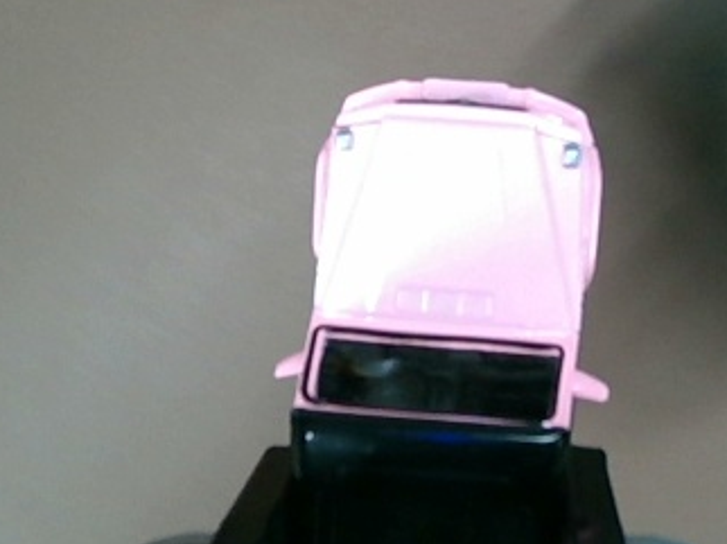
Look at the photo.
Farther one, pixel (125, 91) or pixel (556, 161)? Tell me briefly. Looks like pixel (125, 91).
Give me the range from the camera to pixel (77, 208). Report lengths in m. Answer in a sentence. It's about 0.347 m away.
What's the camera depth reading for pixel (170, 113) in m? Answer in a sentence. It's about 0.329 m away.
